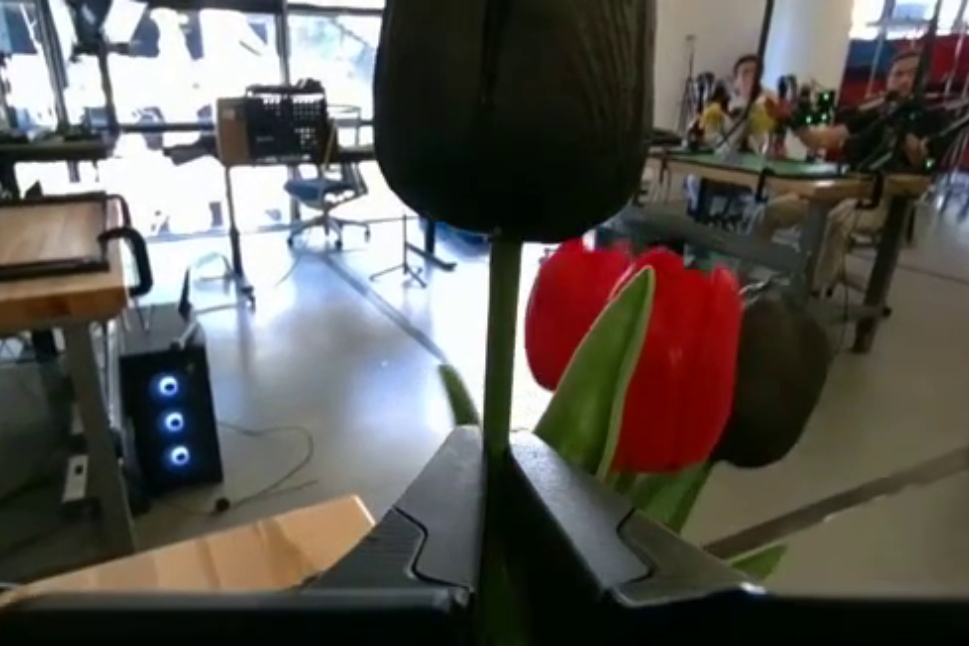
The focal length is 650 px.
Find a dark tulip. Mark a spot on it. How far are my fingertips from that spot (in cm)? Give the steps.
Where the fingertips would meet: at (503, 461), depth ≈ 10.9 cm
Dark tulip: at (510, 109), depth ≈ 7.2 cm
Forward = object depth - fingertip depth = 7.2 - 10.9 = -3.7 cm
Right of the fingertips ≈ -0.3 cm
Down from the fingertips ≈ -4.6 cm
Straight-line distance = sqrt(forward^2 + right^2 + down^2) = sqrt((-3.7)^2 + (-0.3)^2 + (-4.6)^2) = 5.9 cm
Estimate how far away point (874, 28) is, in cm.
478.3
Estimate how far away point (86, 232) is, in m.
1.561
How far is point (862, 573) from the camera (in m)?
1.678
